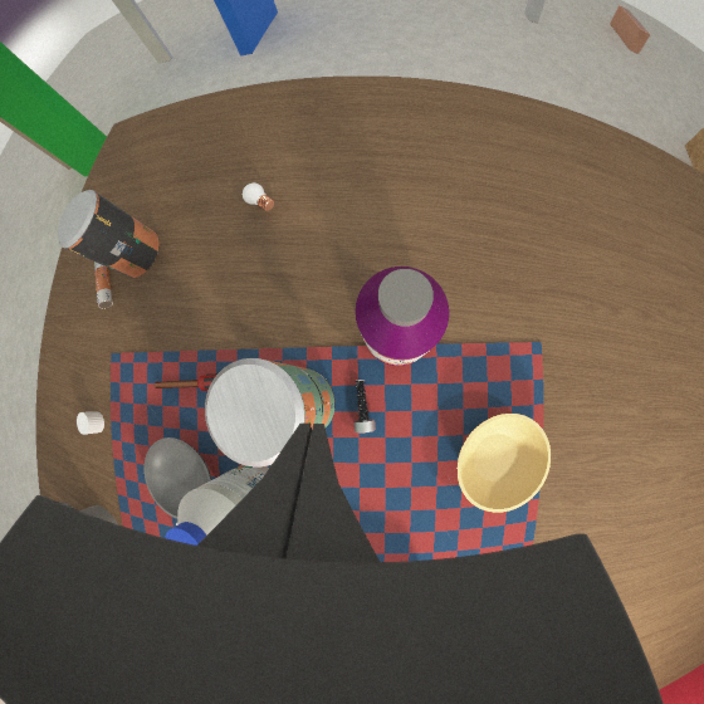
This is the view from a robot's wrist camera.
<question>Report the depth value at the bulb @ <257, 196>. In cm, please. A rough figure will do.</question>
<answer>Approximately 31 cm.</answer>
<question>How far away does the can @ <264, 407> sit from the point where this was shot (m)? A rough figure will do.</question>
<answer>Approximately 0.18 m.</answer>
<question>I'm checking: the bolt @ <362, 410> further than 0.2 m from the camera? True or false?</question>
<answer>True.</answer>
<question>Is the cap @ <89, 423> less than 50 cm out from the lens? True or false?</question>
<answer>True.</answer>
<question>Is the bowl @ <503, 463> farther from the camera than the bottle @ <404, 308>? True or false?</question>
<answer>True.</answer>
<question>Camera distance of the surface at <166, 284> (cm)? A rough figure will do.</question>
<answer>Approximately 34 cm.</answer>
